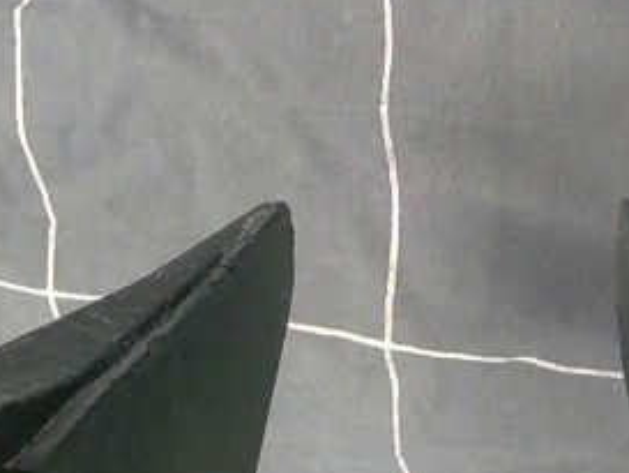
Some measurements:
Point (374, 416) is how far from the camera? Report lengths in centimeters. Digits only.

22.1

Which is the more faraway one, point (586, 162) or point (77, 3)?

point (77, 3)

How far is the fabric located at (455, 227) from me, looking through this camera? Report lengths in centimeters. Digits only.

19.3

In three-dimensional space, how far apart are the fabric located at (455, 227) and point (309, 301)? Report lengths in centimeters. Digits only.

4.1

